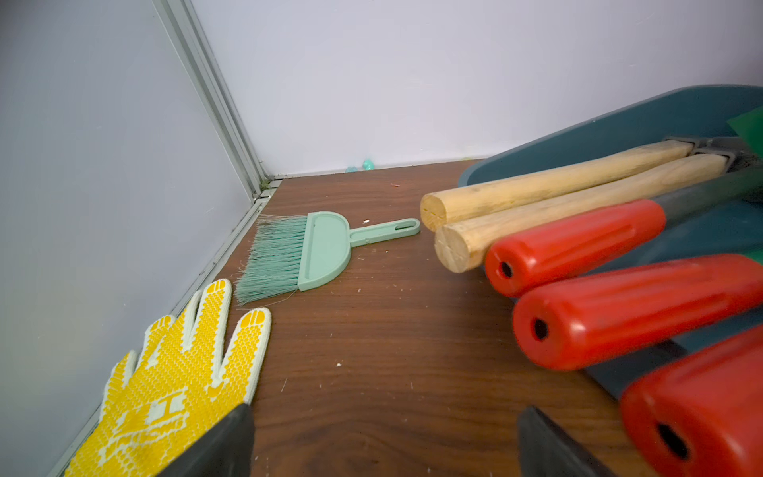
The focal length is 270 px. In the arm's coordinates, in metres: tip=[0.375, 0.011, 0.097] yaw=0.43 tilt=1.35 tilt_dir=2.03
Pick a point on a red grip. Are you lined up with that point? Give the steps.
Red grip: at (650, 312)
Going straight down, the gripper lands: below the image
Offset right in the image ≈ 0.091 m
Offset up in the image ≈ 0.016 m
Image right, in the arm's axes = (cos(yaw), sin(yaw)) = (cos(0.43), sin(0.43)) = (0.909, 0.417)
Image up, in the arm's axes = (-sin(yaw), cos(yaw)) = (-0.417, 0.909)
Move = offset right × image right + offset up × image up = 0.091 × (0.909, 0.417) + 0.016 × (-0.417, 0.909) = (0.076, 0.052) m
Target = tip + move = (0.375, 0.011) + (0.076, 0.052) = (0.451, 0.063) m
Length of the move = √(0.076² + 0.052²) = 0.092 m
Lined up (within 0.02 m)? 0.092 ≥ 0.02, so no
